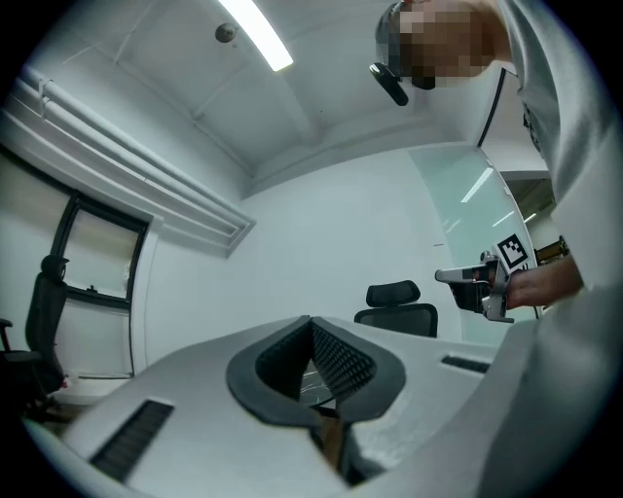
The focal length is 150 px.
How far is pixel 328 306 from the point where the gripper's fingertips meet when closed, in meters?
1.17

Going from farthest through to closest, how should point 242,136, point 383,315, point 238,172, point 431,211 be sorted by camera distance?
point 238,172, point 242,136, point 431,211, point 383,315

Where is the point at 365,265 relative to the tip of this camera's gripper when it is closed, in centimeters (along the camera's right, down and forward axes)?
(43.7, 8.6, 105.7)

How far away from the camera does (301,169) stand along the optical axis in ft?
6.71

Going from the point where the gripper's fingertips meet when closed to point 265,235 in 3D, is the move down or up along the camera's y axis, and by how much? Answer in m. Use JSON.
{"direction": "up", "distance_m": 0.202}

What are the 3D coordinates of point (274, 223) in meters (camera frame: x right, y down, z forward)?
(-0.436, -0.298, 1.704)

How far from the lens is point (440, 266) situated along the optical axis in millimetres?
917

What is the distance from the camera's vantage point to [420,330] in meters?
0.72

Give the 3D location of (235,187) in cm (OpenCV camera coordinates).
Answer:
(-119.7, -95.7, 205.2)

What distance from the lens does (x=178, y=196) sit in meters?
1.18

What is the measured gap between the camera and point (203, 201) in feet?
4.33

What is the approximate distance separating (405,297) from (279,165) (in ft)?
8.05

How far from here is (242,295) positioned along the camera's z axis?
5.169 feet

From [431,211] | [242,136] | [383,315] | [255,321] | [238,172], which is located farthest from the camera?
[238,172]

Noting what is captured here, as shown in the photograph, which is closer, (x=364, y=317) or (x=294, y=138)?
(x=364, y=317)

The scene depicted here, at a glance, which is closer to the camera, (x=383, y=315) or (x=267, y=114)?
(x=383, y=315)

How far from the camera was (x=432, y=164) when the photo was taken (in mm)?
1119

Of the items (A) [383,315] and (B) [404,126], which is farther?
(B) [404,126]

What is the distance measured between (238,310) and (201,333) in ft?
1.79

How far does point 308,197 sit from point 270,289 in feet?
3.54

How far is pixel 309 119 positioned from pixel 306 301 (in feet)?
7.51

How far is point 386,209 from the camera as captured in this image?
1220mm

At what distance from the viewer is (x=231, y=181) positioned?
6.522ft

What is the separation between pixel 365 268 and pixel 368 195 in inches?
27.81

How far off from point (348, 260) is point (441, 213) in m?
0.91

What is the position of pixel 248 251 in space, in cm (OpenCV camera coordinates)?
(-78.6, 4.0, 175.1)

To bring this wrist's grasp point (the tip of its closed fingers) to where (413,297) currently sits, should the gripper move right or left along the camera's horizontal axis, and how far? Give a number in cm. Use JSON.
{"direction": "right", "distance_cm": 65.8}
